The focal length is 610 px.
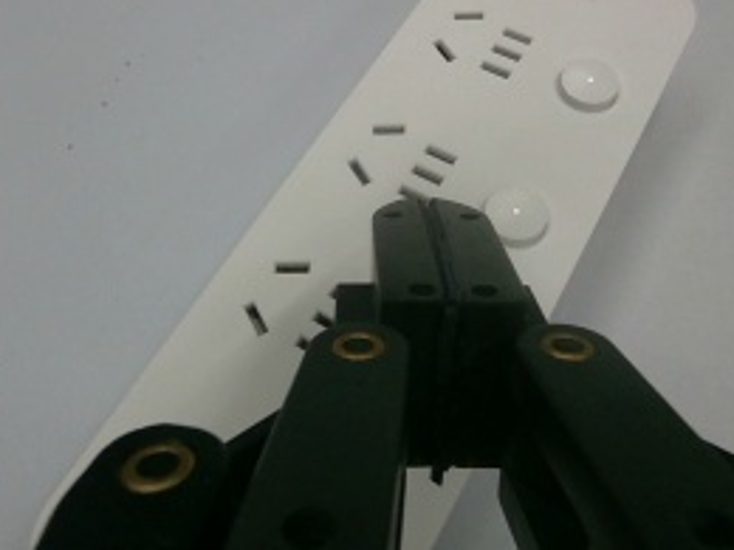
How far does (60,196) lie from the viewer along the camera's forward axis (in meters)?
0.185

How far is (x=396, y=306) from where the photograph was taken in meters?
0.083

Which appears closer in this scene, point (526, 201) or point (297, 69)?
point (526, 201)

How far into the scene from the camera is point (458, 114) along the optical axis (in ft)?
0.490

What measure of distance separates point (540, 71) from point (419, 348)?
0.326ft

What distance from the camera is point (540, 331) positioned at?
7.9cm

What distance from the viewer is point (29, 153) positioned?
19.2 centimetres

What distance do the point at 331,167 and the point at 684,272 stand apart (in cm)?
9.8

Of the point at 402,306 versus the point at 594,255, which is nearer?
the point at 402,306

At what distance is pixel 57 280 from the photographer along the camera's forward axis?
17.3cm

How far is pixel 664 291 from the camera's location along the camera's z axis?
0.527 feet

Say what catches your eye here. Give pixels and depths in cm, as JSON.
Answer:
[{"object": "round button", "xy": [518, 215], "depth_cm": 13.5}]

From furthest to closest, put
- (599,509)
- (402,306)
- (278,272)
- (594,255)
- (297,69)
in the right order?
(297,69) → (594,255) → (278,272) → (402,306) → (599,509)

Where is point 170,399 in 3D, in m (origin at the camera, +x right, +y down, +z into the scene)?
(-0.040, 0.025, 0.125)

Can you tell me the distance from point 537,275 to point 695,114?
96mm

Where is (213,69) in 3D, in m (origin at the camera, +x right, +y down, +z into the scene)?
(-0.050, -0.067, 0.201)

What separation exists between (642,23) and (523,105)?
0.136ft

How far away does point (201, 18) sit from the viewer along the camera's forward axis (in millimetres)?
211
